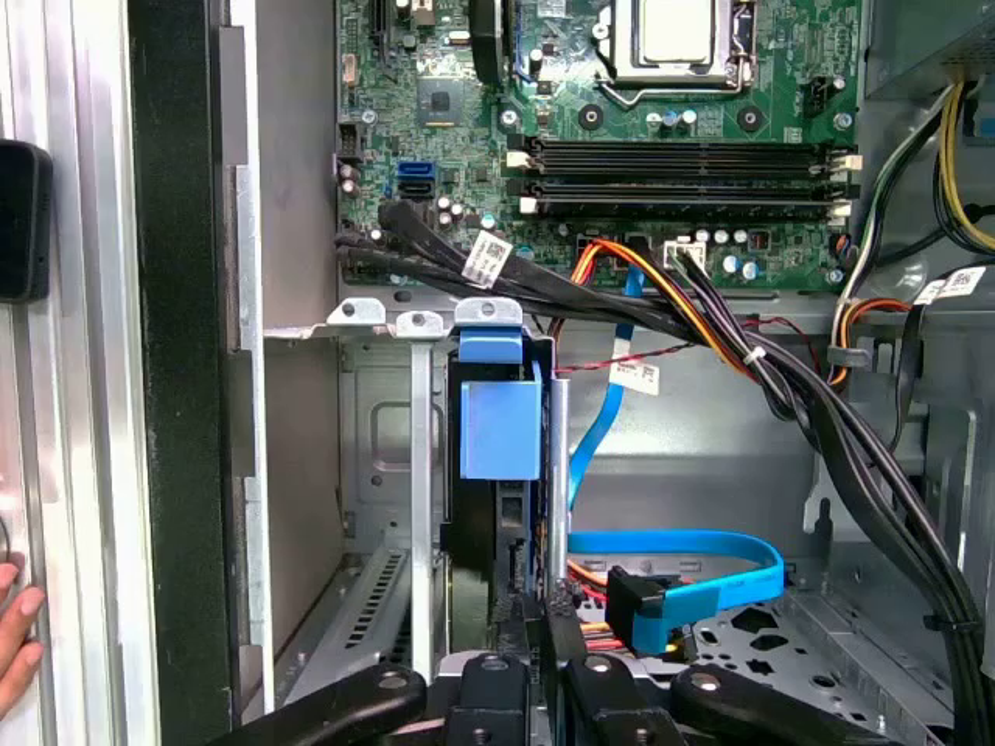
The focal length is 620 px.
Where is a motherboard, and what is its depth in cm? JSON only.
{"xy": [655, 125], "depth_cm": 28.7}
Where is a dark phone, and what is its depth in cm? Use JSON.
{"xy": [25, 163], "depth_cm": 30.2}
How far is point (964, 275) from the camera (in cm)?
22.1
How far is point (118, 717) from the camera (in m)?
0.34
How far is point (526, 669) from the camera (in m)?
0.12
